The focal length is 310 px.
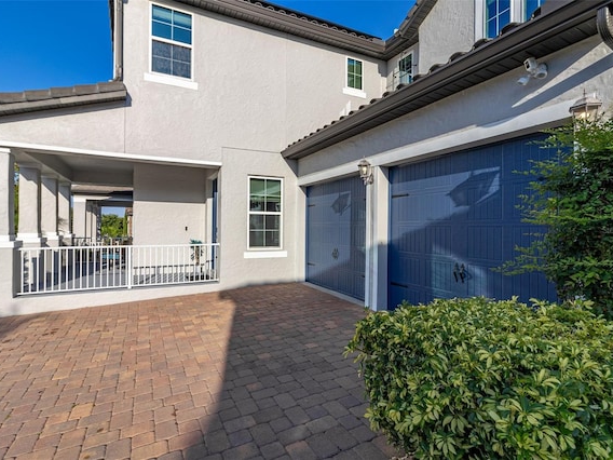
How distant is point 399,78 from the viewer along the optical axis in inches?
388

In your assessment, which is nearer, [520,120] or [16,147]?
[520,120]

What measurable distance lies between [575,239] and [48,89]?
26.7 ft

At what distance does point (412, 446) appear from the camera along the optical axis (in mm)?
1798

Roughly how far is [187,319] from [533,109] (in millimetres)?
5819

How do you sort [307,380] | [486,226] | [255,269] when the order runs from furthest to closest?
[255,269], [486,226], [307,380]

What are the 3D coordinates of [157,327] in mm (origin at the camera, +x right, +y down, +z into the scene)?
(-2470, 1611, 5062)

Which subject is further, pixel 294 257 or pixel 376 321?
pixel 294 257

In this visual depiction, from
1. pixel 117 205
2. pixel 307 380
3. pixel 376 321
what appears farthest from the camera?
pixel 117 205

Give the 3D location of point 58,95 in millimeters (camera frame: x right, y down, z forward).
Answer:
(-4736, -2564, 5798)

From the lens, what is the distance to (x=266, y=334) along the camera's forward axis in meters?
4.76

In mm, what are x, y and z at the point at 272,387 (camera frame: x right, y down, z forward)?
(-361, 1644, 3256)

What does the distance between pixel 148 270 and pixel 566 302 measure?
917 cm

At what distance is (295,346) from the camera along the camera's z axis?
4325 mm

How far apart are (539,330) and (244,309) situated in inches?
198

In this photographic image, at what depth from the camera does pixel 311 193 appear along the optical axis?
8627mm

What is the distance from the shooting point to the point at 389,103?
5.03 meters

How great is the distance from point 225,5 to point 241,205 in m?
4.84

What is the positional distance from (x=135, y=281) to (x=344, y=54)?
8669mm

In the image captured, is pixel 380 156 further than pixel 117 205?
No

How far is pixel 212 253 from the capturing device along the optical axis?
28.9 feet

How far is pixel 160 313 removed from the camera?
19.1 feet

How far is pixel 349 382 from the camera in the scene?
11.0 ft
